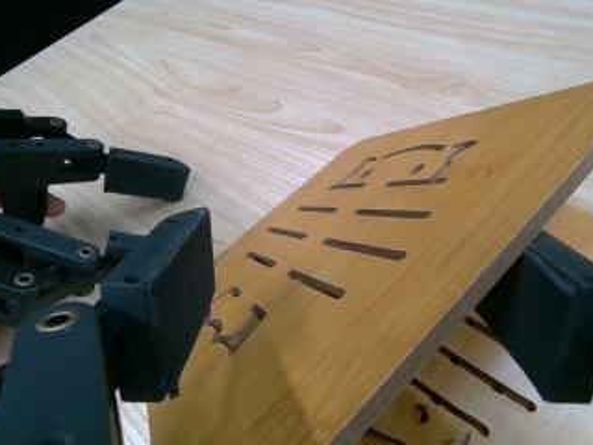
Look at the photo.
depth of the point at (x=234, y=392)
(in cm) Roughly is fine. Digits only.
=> 8
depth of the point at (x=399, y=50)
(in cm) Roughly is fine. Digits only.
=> 27
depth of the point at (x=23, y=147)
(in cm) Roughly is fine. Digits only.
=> 18
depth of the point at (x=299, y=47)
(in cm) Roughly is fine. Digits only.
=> 30
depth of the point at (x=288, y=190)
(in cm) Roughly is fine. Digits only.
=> 21
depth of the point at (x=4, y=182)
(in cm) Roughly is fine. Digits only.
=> 18
